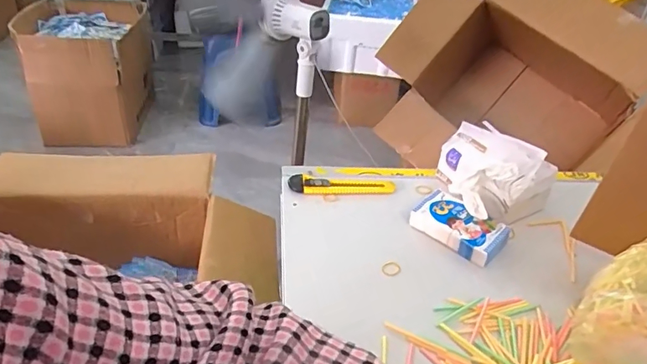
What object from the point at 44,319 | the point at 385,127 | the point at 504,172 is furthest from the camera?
the point at 385,127

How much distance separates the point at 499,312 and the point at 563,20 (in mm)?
774

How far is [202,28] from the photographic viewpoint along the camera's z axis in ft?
5.841

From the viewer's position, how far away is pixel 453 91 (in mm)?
1272

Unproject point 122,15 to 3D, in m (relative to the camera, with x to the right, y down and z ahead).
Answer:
(-0.802, -0.665, 1.870)

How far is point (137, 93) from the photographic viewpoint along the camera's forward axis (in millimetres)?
1850

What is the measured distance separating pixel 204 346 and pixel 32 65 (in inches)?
63.79

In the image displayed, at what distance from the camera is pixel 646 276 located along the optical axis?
448 millimetres

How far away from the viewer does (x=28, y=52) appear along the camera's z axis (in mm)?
1516

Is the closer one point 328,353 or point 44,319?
point 44,319

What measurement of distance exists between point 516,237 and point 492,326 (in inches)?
6.64

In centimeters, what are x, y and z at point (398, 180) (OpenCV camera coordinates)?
(10.7, -0.2, 67.0)

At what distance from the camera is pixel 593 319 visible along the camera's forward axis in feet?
1.393

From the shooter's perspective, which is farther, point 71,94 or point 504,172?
point 71,94

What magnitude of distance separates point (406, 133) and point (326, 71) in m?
0.966

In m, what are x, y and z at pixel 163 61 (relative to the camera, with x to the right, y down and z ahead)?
(-0.823, -0.620, 2.414)

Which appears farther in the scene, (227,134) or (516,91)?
(227,134)

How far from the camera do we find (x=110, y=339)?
0.236 m

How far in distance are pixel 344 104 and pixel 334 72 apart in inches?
7.38

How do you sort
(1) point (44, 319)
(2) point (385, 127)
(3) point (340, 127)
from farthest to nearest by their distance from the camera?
(3) point (340, 127), (2) point (385, 127), (1) point (44, 319)

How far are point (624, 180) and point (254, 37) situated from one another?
1496 millimetres

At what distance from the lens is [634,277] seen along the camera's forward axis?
1.476 feet

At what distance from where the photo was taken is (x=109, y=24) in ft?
6.060
